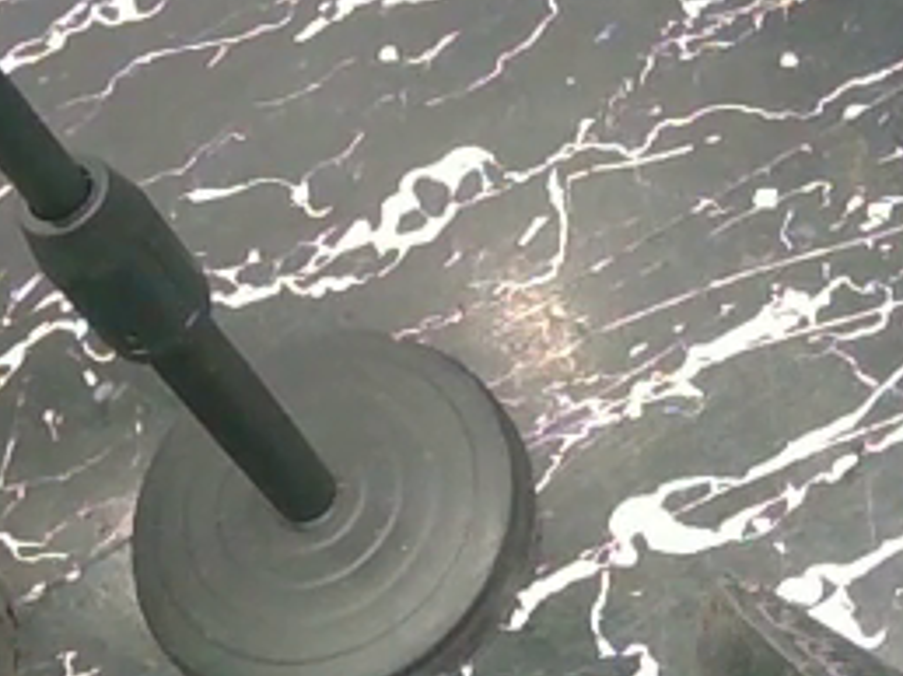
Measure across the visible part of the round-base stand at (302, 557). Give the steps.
Real span ≈ 10.5 cm
Edges: (170, 657), (497, 411)
Apparent span = sqrt((497 - 170)^2 + (657 - 411)^2) = 409 px
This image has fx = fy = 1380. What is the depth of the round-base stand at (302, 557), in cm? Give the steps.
Depth = focal length * real span / apparent span = 1380 * 10.5 / 409 = 35.4 cm
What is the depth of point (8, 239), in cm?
46.2
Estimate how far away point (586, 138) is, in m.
0.406
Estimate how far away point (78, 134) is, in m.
0.475
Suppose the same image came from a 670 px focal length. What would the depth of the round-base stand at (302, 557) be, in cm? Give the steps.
Depth = focal length * real span / apparent span = 670 * 10.5 / 409 = 17.2 cm
